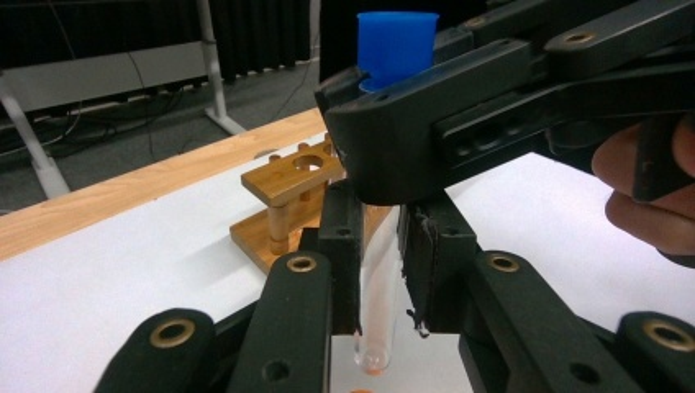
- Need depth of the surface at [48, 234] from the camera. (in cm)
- approximately 33.2 cm
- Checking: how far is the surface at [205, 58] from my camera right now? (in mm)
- approximately 1633 mm
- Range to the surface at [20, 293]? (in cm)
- approximately 25.8 cm
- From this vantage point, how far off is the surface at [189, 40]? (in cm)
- approximately 191.8 cm
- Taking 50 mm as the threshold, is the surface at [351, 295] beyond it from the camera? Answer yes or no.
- yes
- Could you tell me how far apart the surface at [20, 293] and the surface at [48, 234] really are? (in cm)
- approximately 9.2 cm
